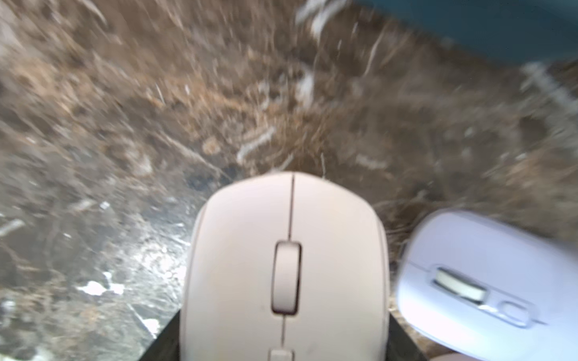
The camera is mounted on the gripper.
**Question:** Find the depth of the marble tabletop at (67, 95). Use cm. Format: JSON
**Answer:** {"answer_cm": 12.6}

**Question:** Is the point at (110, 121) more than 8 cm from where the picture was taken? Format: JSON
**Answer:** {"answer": true}

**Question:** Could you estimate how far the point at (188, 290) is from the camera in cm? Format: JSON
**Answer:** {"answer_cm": 7.3}

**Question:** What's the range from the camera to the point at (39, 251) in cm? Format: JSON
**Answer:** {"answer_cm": 13.9}

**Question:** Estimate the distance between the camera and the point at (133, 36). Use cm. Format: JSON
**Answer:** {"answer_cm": 12.2}

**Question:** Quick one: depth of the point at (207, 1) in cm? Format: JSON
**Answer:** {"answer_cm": 12.1}

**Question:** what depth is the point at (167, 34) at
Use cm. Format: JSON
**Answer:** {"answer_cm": 12.3}

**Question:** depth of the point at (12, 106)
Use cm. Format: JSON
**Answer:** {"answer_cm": 12.6}

